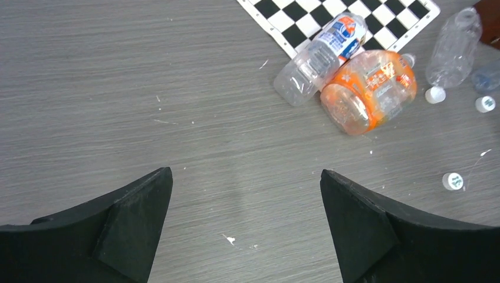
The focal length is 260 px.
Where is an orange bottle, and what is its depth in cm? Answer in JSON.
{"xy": [370, 91], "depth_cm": 39.4}
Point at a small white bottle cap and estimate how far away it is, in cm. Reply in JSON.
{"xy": [452, 178], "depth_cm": 44.1}
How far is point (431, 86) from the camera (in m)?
0.49
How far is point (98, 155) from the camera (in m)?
0.38
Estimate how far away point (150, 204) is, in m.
0.12
